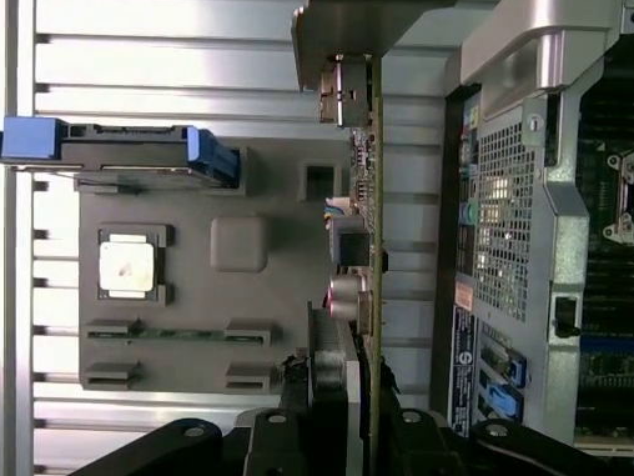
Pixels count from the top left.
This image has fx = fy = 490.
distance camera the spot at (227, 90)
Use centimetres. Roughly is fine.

40

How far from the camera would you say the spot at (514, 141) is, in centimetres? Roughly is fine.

29

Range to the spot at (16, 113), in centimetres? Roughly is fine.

40

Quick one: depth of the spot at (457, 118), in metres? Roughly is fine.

0.38

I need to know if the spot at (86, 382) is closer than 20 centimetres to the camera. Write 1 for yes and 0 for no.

0

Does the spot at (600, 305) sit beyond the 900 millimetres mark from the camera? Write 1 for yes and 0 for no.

0

